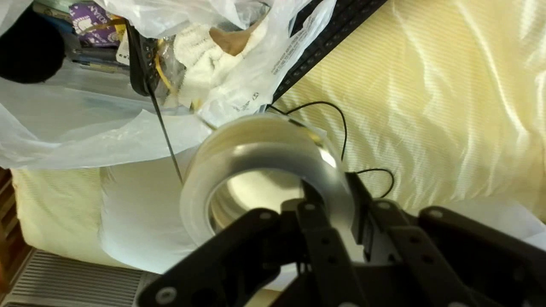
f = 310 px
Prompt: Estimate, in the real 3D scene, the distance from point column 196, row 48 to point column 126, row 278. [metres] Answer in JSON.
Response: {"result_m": 1.101}

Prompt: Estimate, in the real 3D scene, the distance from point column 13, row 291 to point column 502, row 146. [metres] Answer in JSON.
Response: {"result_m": 1.573}

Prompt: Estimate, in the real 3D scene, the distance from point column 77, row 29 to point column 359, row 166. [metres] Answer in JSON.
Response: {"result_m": 0.721}

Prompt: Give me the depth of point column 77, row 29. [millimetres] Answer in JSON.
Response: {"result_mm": 369}

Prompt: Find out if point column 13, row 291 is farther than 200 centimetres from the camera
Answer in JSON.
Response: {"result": false}

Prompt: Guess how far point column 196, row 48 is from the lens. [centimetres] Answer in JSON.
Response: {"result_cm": 38.3}

